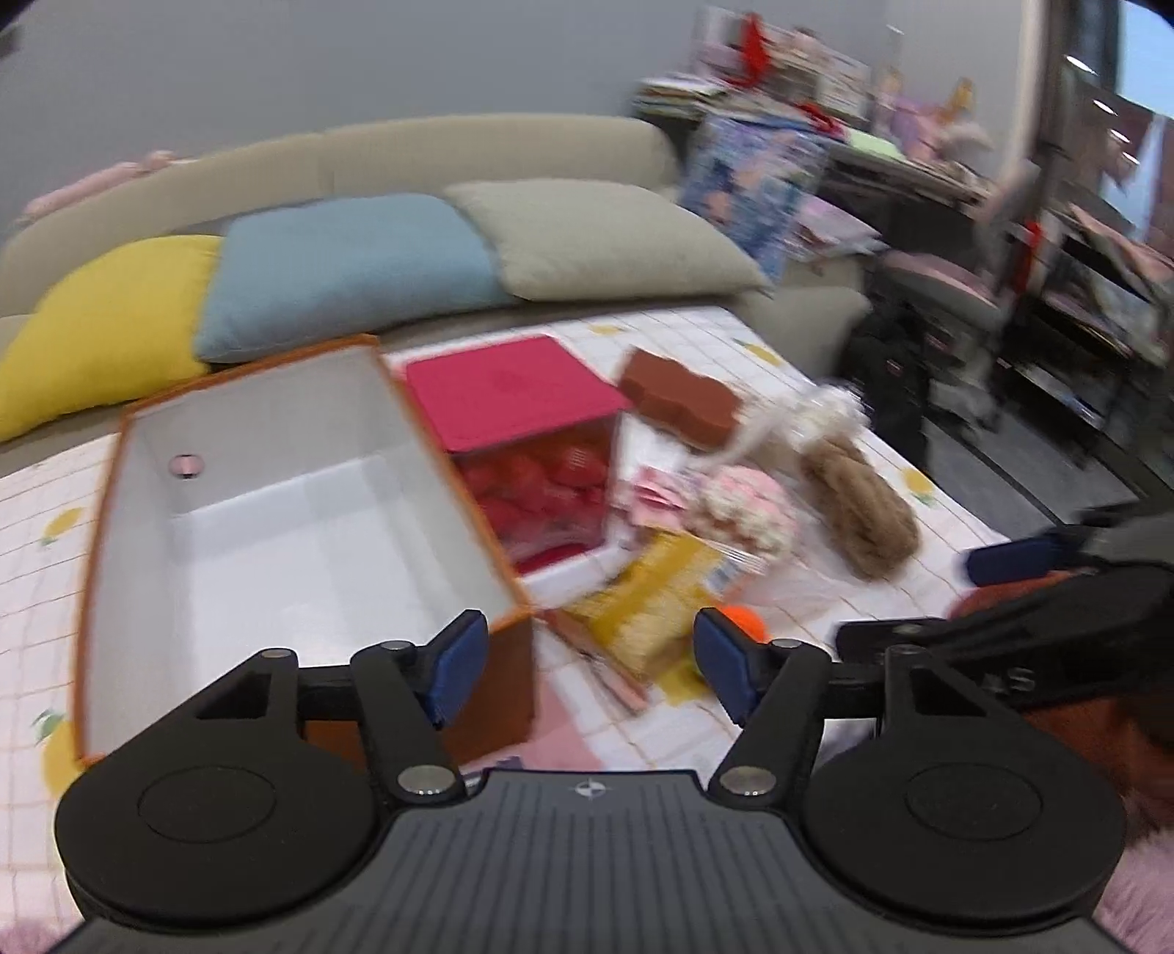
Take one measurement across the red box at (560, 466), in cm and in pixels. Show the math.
Physical span ~ 16.2 cm
Opposite edges: (486, 346), (603, 536)
Span in pixels = sqrt((603 - 486)**2 + (536 - 346)**2) = 223 px
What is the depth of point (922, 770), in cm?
5.4
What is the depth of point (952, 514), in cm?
46.4
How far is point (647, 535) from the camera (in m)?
0.390
